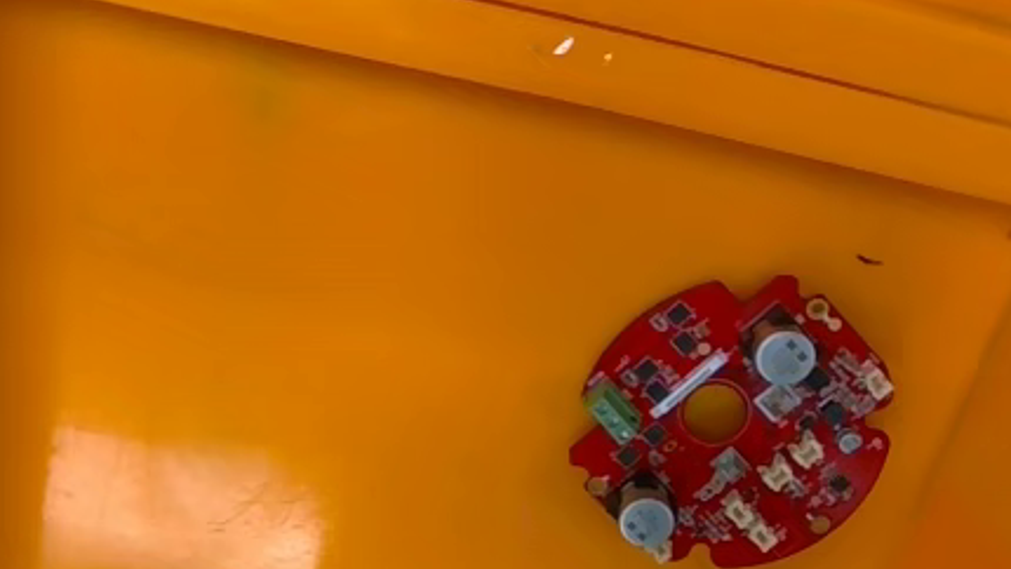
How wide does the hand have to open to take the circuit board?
8.8 cm
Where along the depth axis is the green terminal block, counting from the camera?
26.4 cm
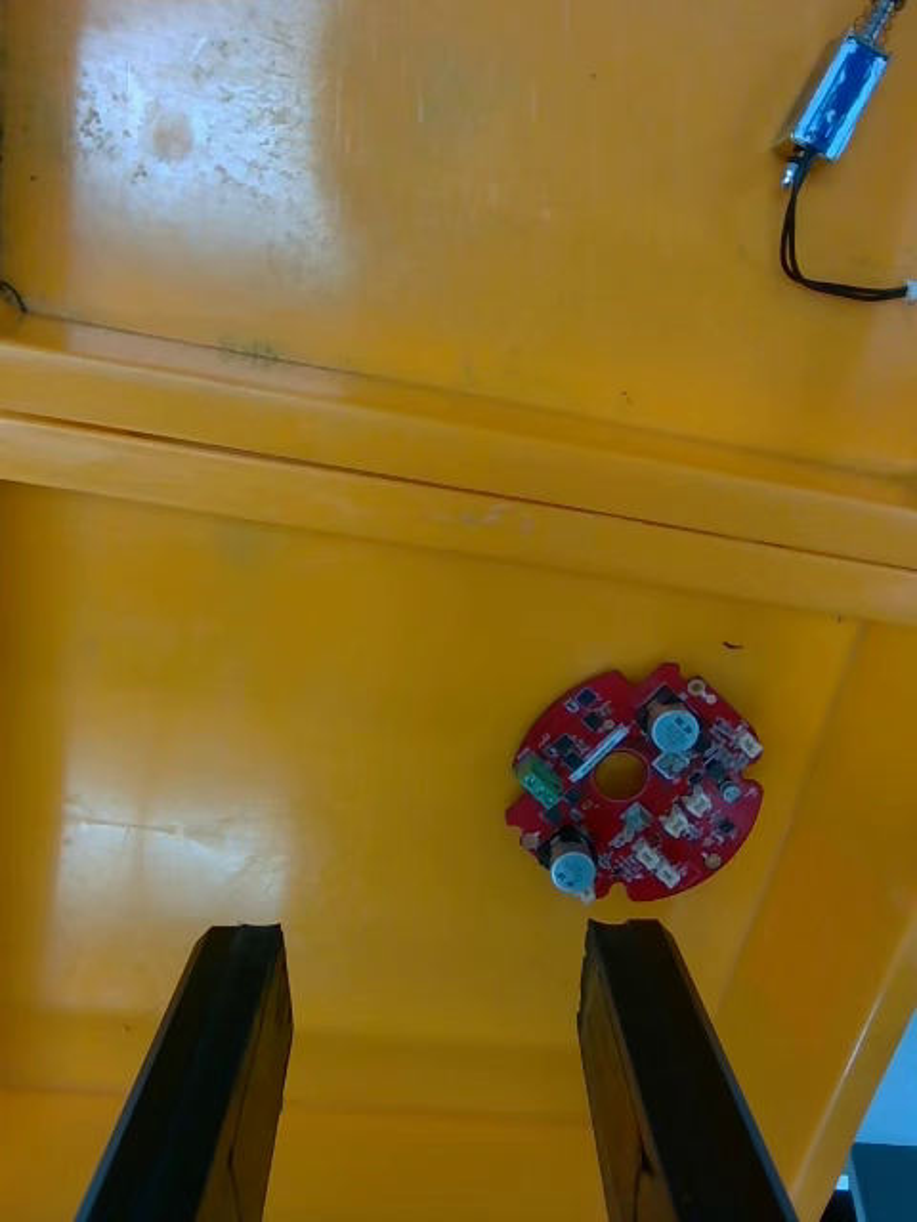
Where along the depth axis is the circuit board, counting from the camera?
27.4 cm
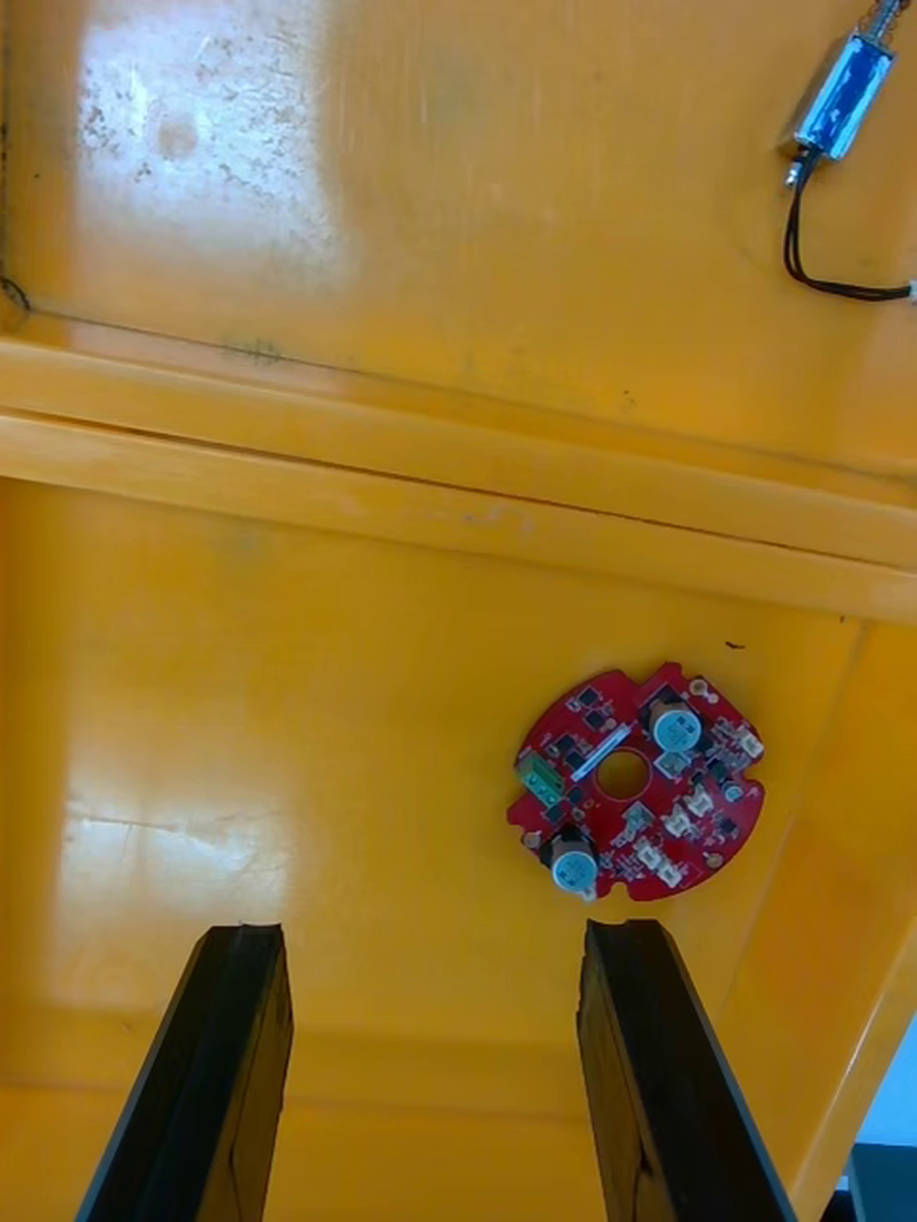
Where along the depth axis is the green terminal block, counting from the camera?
26.2 cm
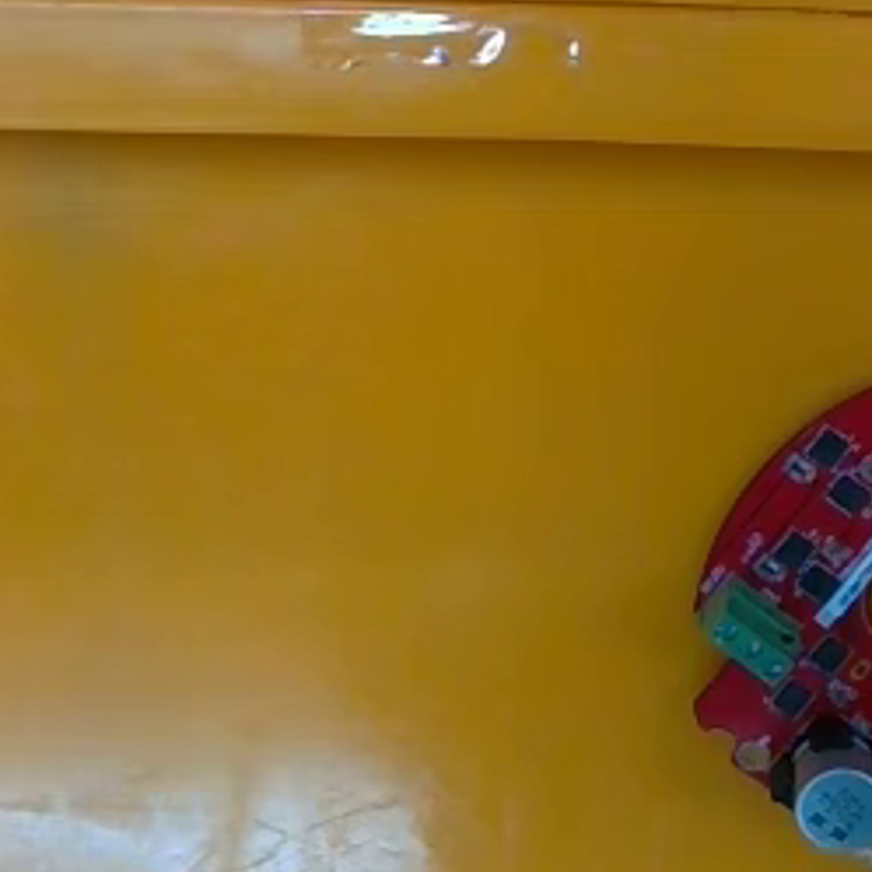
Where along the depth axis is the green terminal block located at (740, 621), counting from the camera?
23.1 cm
